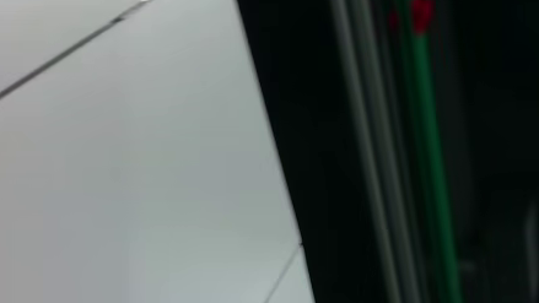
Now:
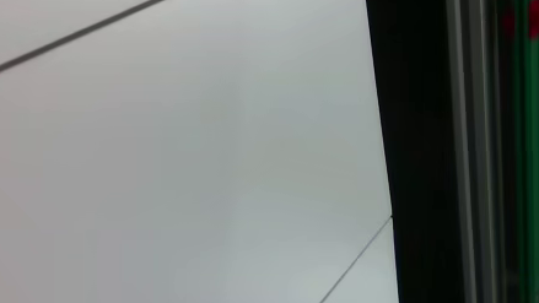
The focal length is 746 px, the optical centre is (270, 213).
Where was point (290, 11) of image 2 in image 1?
[170, 62]
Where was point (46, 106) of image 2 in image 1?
out of view
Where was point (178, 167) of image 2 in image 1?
[71, 241]
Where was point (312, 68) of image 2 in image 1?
[200, 113]
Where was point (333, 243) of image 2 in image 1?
[245, 281]
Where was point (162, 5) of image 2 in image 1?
[32, 81]
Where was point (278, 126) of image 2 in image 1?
[172, 178]
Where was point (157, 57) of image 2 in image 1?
[34, 135]
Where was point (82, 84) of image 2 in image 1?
out of view
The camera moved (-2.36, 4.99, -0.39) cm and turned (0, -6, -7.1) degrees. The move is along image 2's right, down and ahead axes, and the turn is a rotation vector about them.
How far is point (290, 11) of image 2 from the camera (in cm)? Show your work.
In image 1: (170, 62)
Lens distortion: small
With the camera's turn undone = (170, 62) rotated by (0, 6, 7.1) degrees = (268, 57)
Disparity in y = 57 - 11 = 46 px
Pixels from centre = 57 - 213 = -156 px
Depth = (focal length * move down - pixels from centre * move ahead) / disparity = (746 * 4.99 - (-156) * (-0.39)) / 46 = (3722.54 - 60.84) / 46 = 3661.7 / 46 = 79.6 cm
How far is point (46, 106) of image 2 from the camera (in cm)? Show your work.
In image 1: out of view, so can't triangulate
Estimated depth ≈ 55.0 cm
